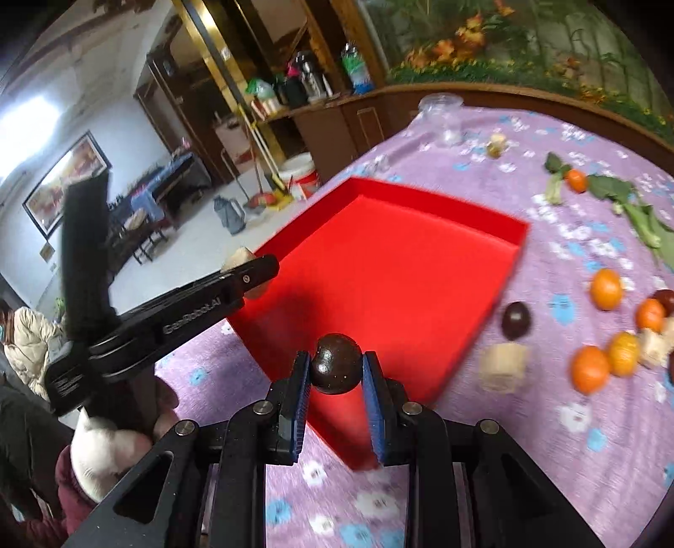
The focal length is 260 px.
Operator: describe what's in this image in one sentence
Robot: A black gripper holds a dark brown, shiny round object over a red tray on a purple floral tablecloth, with small orange fruits, greens and pale chunks to the right and a room in the background.
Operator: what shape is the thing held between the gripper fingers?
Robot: Round, roughly a ball
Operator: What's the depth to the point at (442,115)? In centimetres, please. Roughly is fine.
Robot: 32
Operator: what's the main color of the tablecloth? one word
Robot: Purple
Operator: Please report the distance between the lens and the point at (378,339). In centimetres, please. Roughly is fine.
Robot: 20
